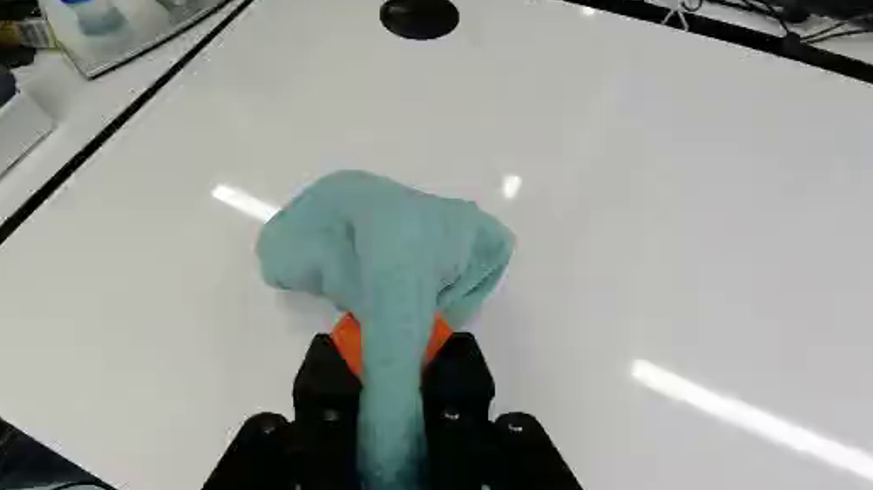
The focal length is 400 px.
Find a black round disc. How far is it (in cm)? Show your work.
Pixel: (416, 16)
Edge pixels: (380, 16), (458, 16)
Size in pixels = 458 - 380 = 78 px
True size ~ 8.7 cm
Distance = focal length * true size / size in pixels = 400 * 8.7 / 78 = 44.6 cm
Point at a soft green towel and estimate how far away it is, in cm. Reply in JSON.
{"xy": [394, 253], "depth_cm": 13.9}
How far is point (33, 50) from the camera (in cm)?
49.2
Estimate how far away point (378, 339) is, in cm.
12.7
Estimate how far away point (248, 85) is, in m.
0.40
